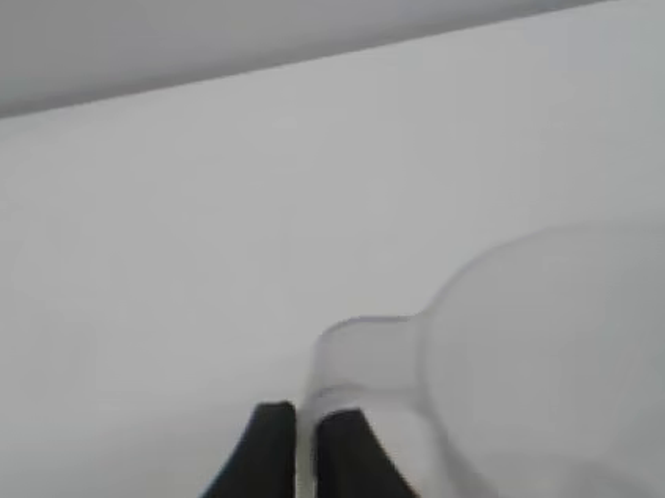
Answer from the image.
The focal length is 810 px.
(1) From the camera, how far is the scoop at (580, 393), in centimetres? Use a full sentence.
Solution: Along the camera's viewing axis, the scoop at (580, 393) is 20.7 cm out.
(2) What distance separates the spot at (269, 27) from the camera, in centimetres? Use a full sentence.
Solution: The camera is separated from the spot at (269, 27) by 35.5 cm.
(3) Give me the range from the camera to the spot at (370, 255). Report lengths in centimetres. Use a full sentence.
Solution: From the lens, the spot at (370, 255) is about 24.7 cm away.
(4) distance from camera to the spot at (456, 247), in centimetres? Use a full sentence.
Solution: From the viewpoint of this photo, the spot at (456, 247) is 24.7 cm away.
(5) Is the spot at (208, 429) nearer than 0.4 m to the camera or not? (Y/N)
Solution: Y
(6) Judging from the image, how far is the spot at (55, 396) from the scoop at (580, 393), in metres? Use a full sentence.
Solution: Taking depth into account, the spot at (55, 396) and the scoop at (580, 393) are 0.136 m apart.
